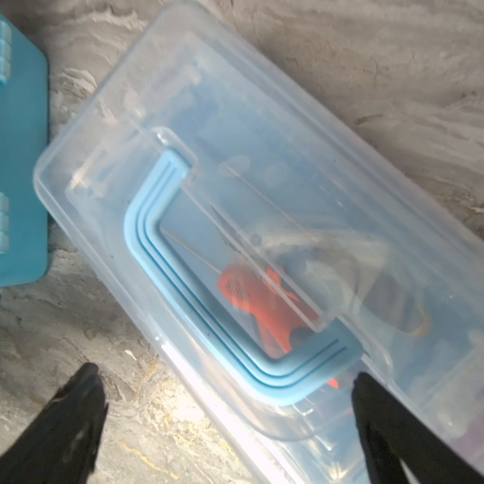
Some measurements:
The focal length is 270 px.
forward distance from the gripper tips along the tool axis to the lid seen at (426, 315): 11.0 cm
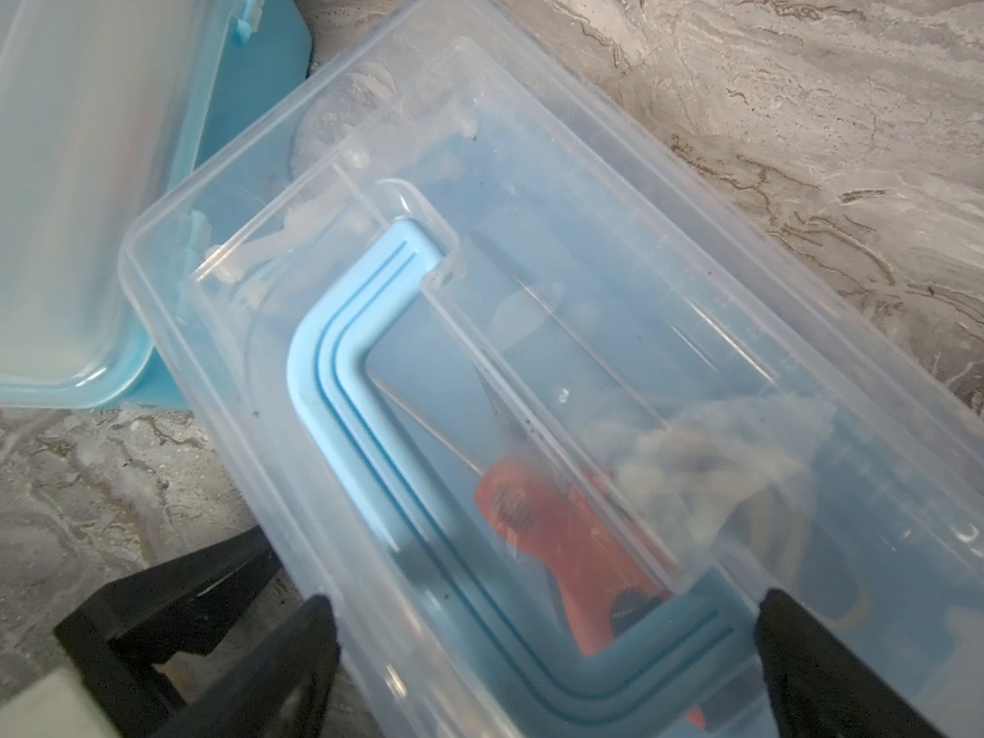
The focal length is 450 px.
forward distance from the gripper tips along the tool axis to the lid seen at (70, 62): 14.1 cm
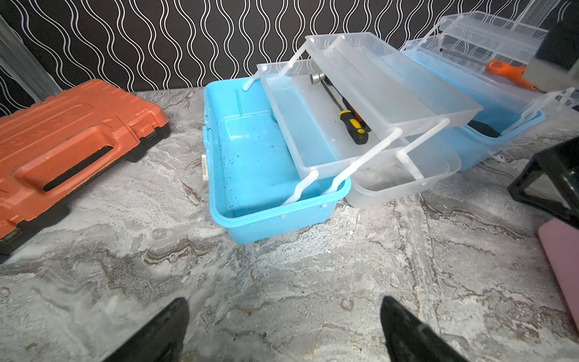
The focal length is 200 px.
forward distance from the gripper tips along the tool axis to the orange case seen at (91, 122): 24.4 cm
